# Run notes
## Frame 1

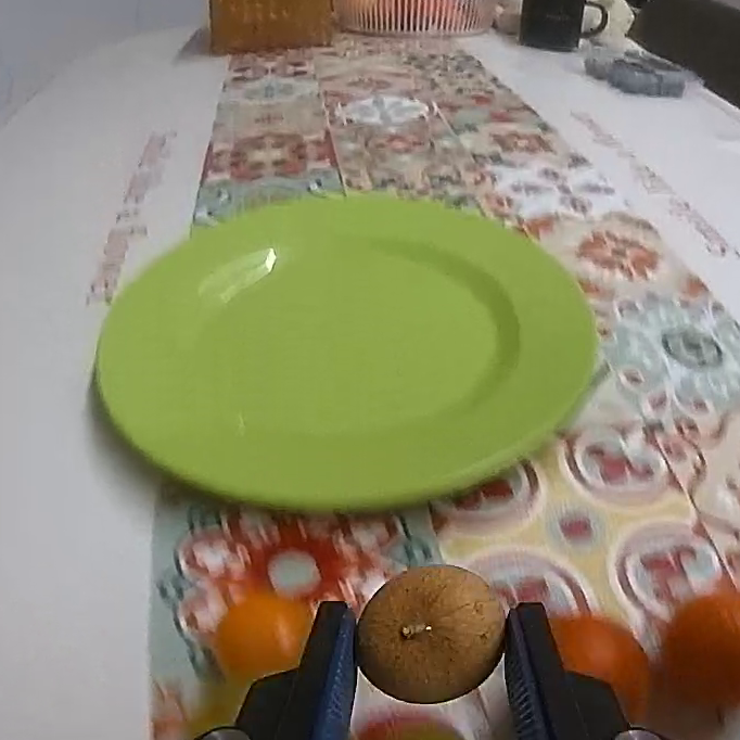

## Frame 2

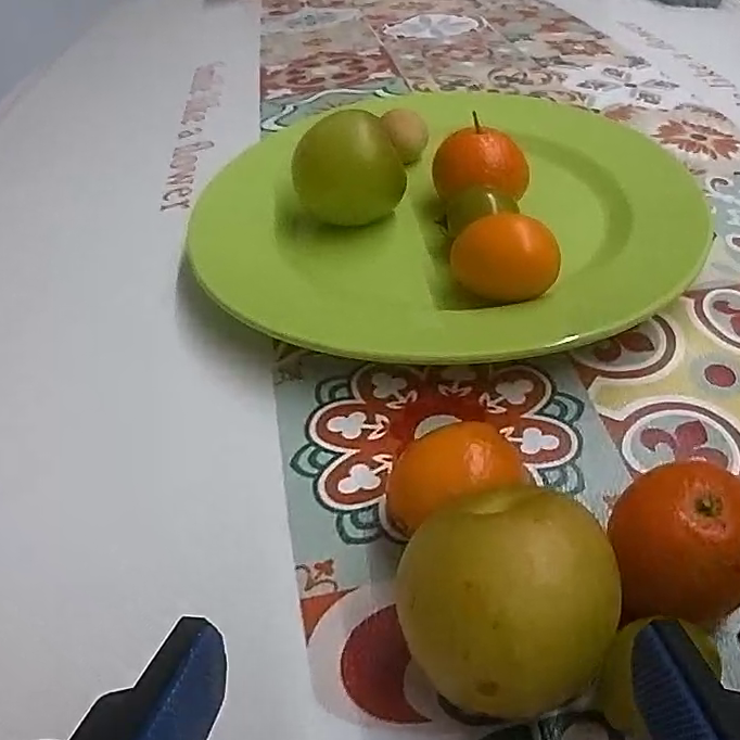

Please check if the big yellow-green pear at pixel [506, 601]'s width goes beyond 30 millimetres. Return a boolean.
true
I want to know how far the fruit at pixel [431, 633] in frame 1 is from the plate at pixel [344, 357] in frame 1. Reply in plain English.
It's about 195 millimetres.
